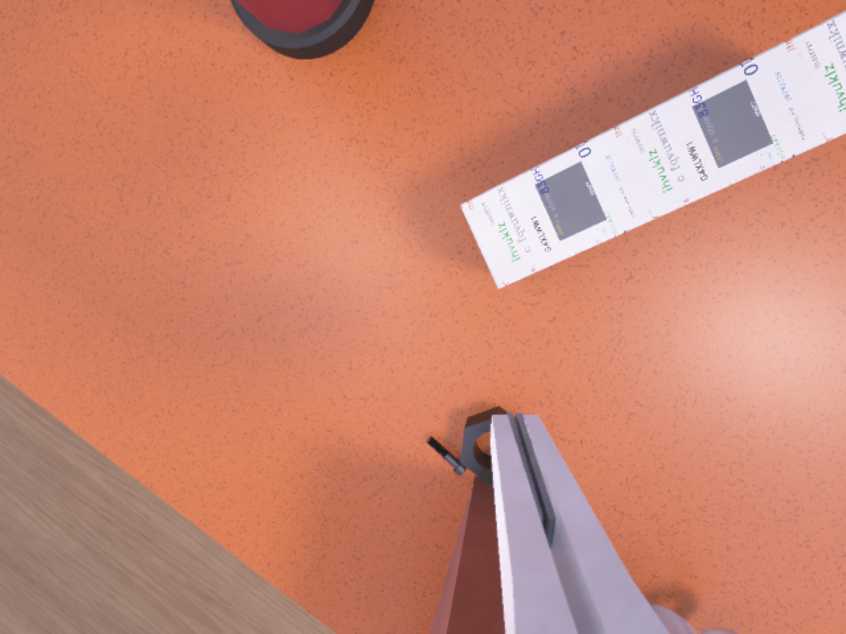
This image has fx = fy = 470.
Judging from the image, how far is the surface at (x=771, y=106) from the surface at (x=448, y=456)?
9.5 inches
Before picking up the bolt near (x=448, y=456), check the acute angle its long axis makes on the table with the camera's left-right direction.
40°
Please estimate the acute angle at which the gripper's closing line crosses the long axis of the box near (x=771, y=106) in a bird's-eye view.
25°
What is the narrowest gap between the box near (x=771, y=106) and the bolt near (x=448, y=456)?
4.4 inches
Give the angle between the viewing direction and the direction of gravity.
13°
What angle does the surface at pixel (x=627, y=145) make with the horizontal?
0°
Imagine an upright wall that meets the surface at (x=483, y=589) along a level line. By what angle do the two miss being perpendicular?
90°
